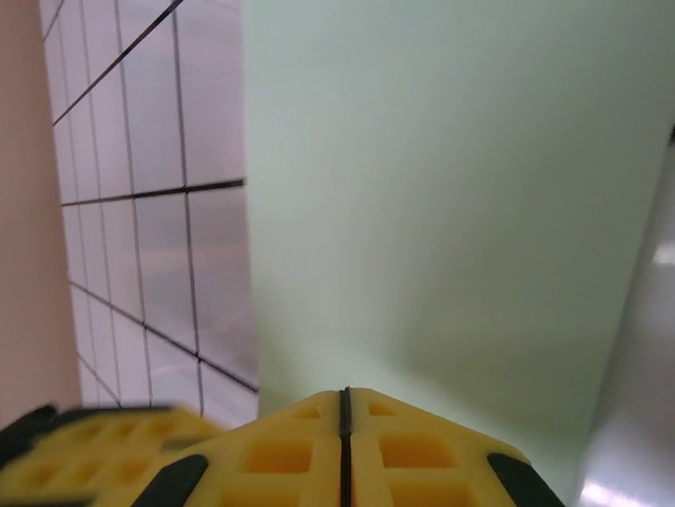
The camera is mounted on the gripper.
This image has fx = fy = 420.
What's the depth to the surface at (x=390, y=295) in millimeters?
Approx. 127 mm
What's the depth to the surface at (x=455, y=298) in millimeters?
Approx. 111 mm
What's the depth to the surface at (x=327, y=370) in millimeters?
Approx. 156 mm
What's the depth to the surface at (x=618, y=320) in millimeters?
Approx. 85 mm
